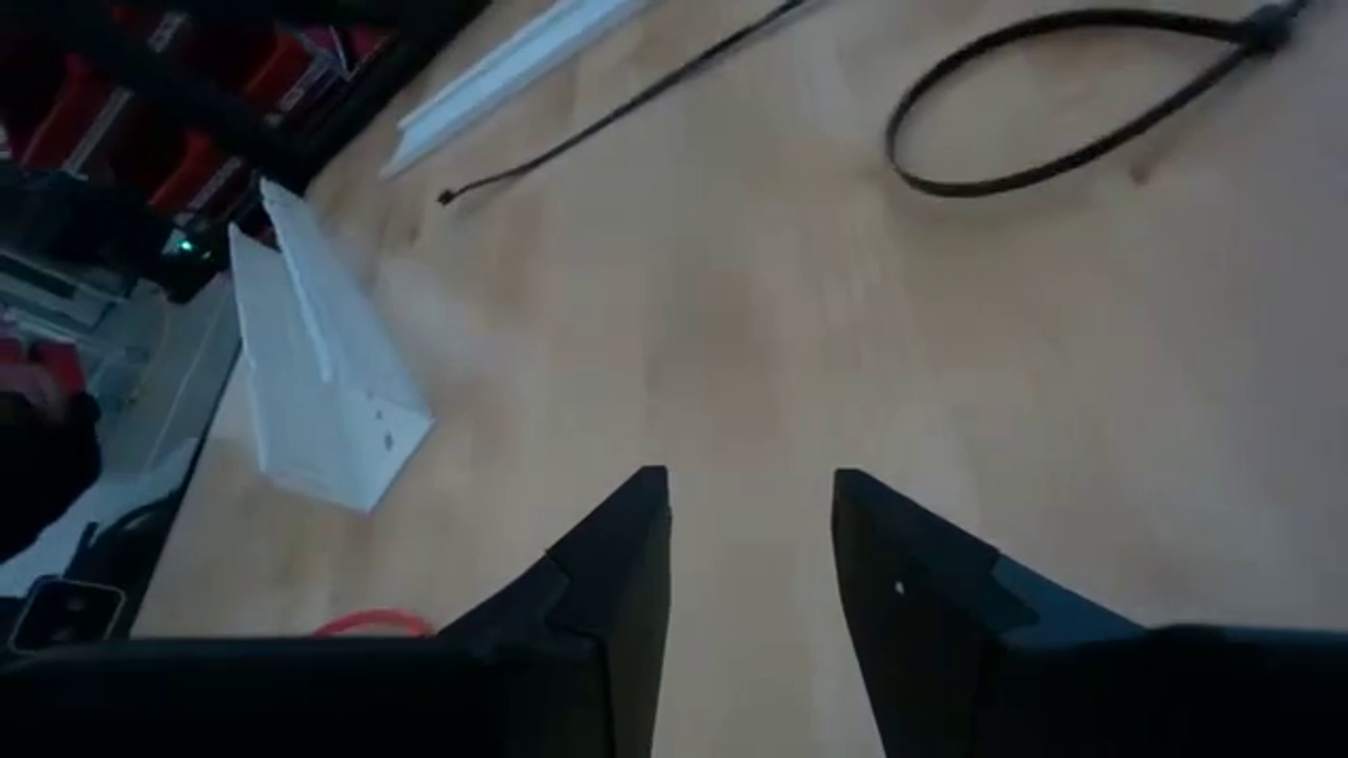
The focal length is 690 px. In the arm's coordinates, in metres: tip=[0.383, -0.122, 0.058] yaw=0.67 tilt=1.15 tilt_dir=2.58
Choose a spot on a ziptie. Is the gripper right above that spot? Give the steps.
Ziptie: at (1075, 95)
Going straight down, the gripper lands at: (890, 607)
Offset right in the picture ≈ 0.077 m
Offset up in the picture ≈ 0.110 m
Picture right, in the arm's axes = (cos(yaw), sin(yaw)) = (cos(0.67), sin(0.67)) = (0.784, 0.621)
Picture up, in the arm's axes = (-sin(yaw), cos(yaw)) = (-0.621, 0.784)
Move = offset right × picture right + offset up × picture up = 0.077 × (0.784, 0.621) + 0.110 × (-0.621, 0.784) = (-0.008, 0.134) m
New position = tip + move = (0.383, -0.122) + (-0.008, 0.134) = (0.375, 0.012) m
Length of the move = √((-0.008)² + 0.134²) = 0.134 m
Lined up (within 0.02 m)? 0.134 ≥ 0.02, so no
